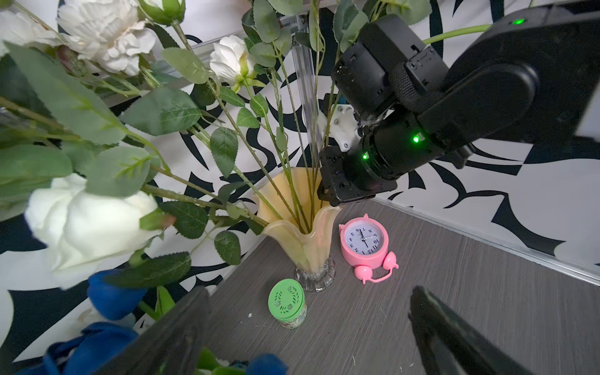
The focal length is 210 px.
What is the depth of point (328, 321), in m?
0.397
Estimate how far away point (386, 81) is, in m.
0.173
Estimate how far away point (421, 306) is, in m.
0.090
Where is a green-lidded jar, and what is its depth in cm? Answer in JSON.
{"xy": [288, 303], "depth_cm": 38.2}
